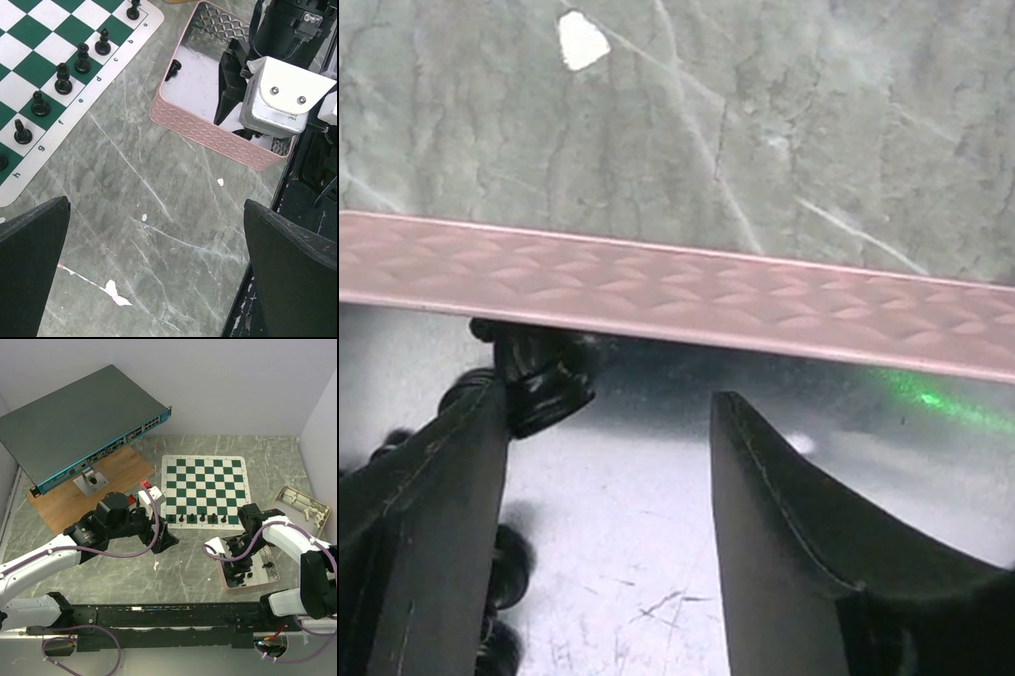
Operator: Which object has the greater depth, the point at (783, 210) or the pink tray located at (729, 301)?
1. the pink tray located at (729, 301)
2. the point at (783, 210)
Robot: 2
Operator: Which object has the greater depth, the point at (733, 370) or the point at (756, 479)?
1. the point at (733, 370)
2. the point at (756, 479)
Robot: 1
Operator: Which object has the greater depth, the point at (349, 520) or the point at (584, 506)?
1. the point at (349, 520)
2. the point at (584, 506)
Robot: 2
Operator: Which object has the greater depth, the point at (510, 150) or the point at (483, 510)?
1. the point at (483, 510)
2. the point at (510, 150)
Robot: 2
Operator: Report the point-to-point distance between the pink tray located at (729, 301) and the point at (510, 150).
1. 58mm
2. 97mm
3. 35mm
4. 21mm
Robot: 1
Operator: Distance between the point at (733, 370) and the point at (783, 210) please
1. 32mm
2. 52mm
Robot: 1
